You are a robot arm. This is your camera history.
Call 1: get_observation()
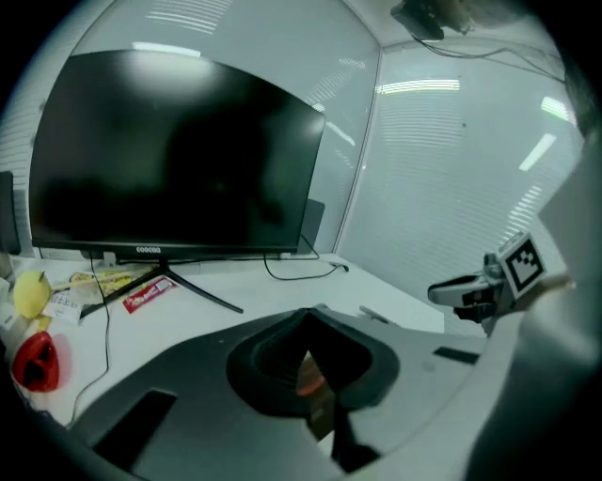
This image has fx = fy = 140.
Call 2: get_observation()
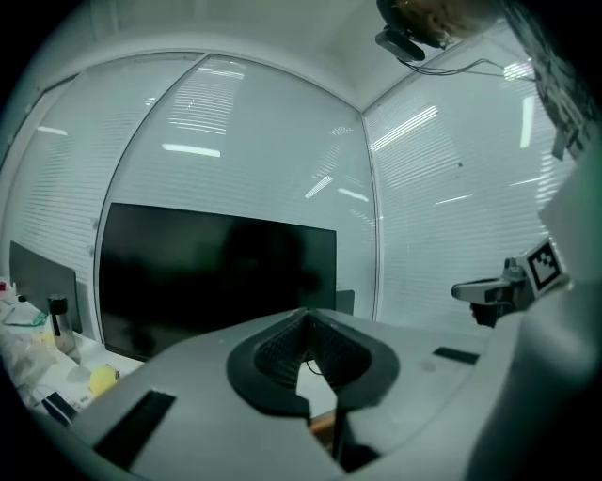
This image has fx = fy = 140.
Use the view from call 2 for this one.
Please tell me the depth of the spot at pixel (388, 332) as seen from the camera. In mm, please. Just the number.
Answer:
63
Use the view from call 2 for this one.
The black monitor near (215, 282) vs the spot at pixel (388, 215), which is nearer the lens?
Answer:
black monitor near (215, 282)
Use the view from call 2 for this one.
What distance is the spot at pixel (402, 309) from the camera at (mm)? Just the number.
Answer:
581
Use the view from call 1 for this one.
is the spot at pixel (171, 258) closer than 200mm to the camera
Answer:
no
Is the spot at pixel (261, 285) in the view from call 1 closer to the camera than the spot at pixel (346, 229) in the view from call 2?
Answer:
yes
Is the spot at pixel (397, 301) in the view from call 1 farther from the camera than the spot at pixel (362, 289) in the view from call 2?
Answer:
no
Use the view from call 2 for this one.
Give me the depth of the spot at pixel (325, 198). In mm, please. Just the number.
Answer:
633
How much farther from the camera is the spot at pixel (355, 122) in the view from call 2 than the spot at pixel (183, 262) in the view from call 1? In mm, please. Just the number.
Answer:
529
